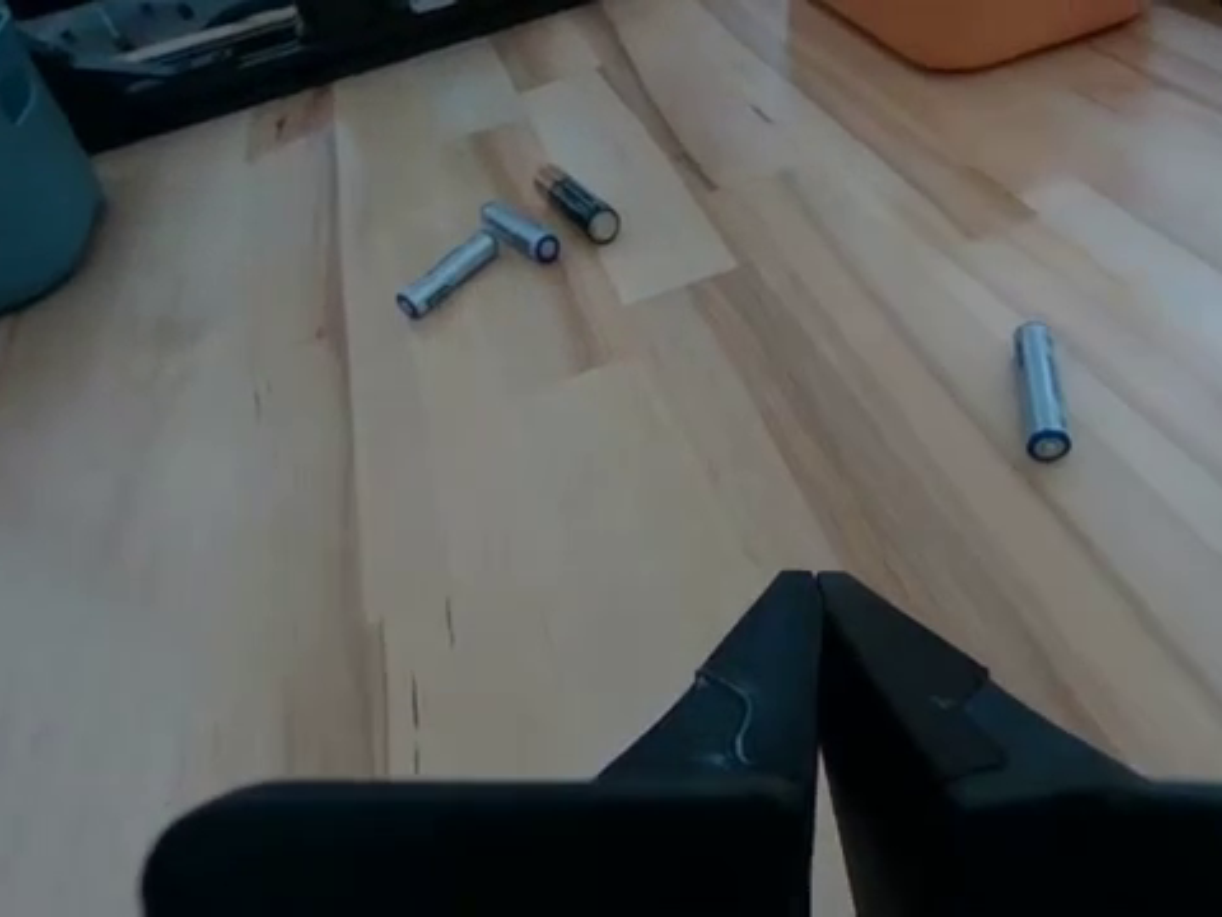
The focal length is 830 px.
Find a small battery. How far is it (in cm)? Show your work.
Position in the image: (474, 253)
Endpoints: (402, 311), (492, 240)
Size in the image = √((492 − 402)² + (311 − 240)²) = 115 px
True size ≈ 4.2 cm
Depth = focal length × true size ÷ size in the image = 830 × 4.2 ÷ 115 = 30.3 cm
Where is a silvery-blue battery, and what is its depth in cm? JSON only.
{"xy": [1034, 342], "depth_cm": 21.8}
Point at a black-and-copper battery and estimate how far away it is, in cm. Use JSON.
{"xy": [586, 212], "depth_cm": 29.7}
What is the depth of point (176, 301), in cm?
32.4
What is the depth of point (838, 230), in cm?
28.3
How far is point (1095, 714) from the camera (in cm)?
15.8
